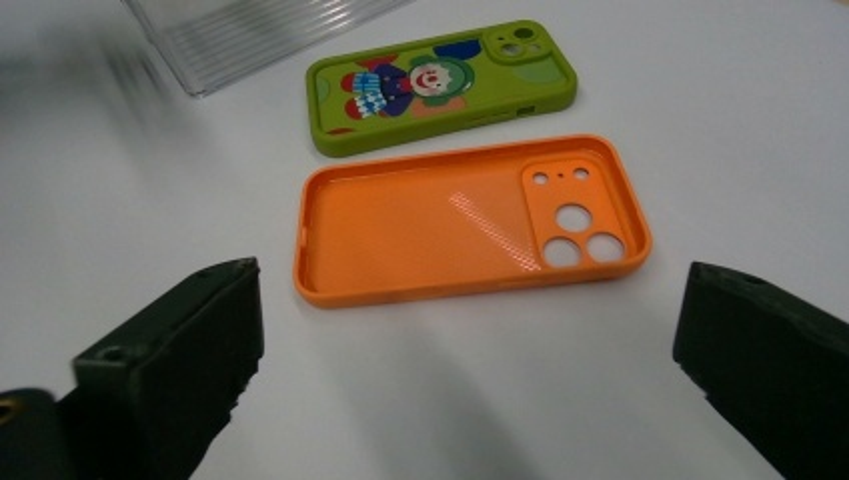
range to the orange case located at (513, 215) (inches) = 8.2
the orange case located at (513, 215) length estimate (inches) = 6.2
